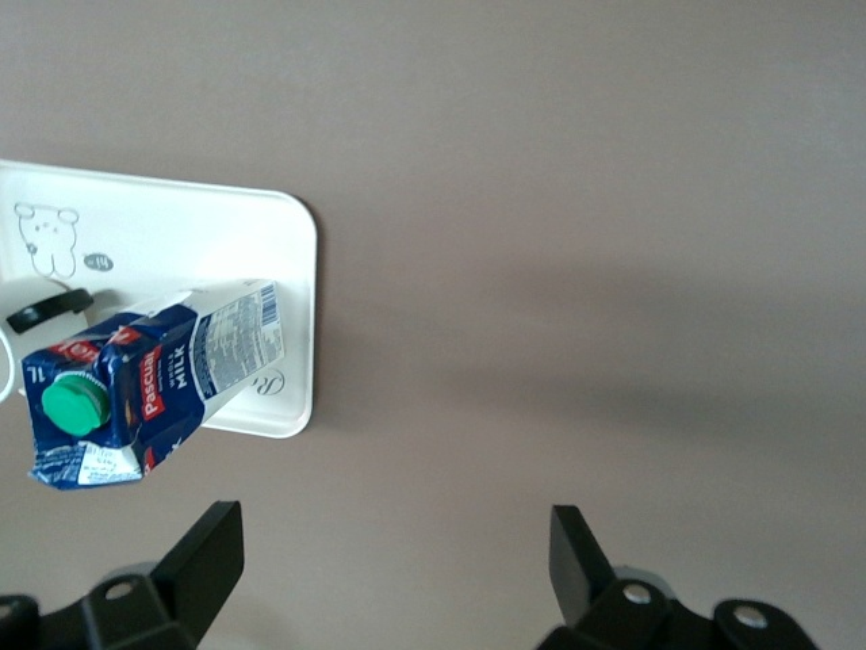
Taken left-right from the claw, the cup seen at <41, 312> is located 29.3 centimeters to the left.
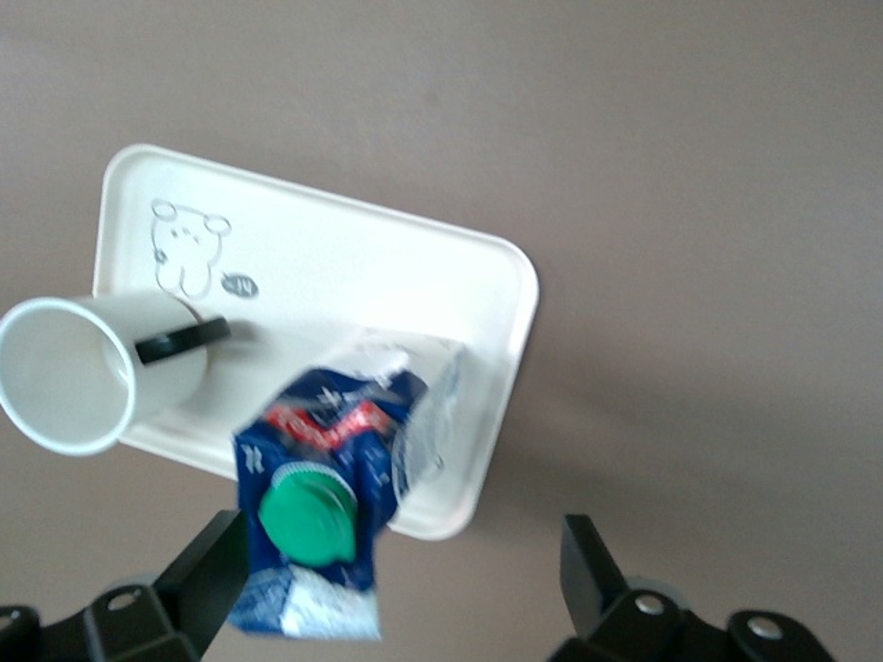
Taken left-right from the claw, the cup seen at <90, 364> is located 23.9 centimeters to the left.
